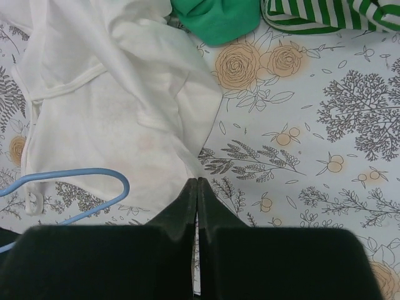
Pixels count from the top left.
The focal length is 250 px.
Depth to the point at (x=148, y=227), please.
A. 3.5 centimetres
B. 1.9 centimetres
Answer:
A. 3.5 centimetres
Not the pixel distance, the real one: how far is the point at (x=371, y=160) from the point at (x=225, y=79)?
A. 35.7 centimetres
B. 14.0 centimetres
C. 22.3 centimetres
Answer:
B. 14.0 centimetres
Please determine how far apart the point at (x=316, y=156) and the point at (x=224, y=201) are.
A. 26.9 centimetres
B. 15.8 centimetres
C. 9.3 centimetres
Answer:
C. 9.3 centimetres
Farther one, the point at (x=84, y=198) or the point at (x=371, y=160)?
A. the point at (x=371, y=160)
B. the point at (x=84, y=198)
Answer:
B. the point at (x=84, y=198)
